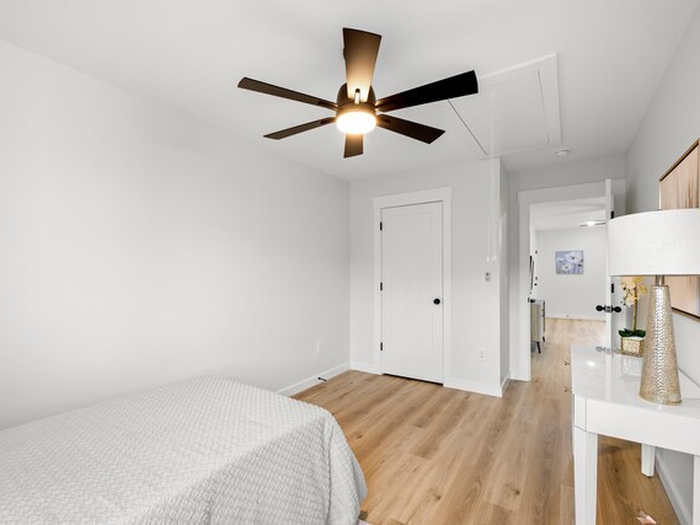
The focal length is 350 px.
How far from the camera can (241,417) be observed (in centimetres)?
175

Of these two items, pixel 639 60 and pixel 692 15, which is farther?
pixel 639 60

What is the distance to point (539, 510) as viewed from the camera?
1875mm

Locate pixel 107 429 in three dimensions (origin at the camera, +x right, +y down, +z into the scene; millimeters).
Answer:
(-1130, 780, 1626)

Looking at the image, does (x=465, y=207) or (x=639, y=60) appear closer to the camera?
(x=639, y=60)

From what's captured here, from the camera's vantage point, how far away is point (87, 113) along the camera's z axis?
6.79 ft

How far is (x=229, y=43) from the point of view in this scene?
1793mm

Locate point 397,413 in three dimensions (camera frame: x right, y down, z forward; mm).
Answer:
(427, 1346, 3115)

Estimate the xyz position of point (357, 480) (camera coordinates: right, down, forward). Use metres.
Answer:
(0.04, 1.13, 1.82)

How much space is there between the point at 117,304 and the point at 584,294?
32.6ft

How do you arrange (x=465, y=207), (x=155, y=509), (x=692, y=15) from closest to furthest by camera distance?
1. (x=155, y=509)
2. (x=692, y=15)
3. (x=465, y=207)

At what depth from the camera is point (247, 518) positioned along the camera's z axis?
1.34m

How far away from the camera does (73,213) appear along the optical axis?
2.00 m

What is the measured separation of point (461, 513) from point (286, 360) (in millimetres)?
2019

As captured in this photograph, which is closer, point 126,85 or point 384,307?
point 126,85

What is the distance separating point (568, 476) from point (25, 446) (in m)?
2.87

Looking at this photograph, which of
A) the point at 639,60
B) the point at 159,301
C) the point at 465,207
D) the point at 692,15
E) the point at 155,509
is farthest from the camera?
the point at 465,207

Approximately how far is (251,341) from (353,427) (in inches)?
44.6

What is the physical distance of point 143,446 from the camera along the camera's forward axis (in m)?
1.47

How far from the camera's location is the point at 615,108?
2.48 m

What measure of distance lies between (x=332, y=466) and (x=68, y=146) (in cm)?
228

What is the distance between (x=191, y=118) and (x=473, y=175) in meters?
2.69

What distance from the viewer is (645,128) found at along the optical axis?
2.61 meters
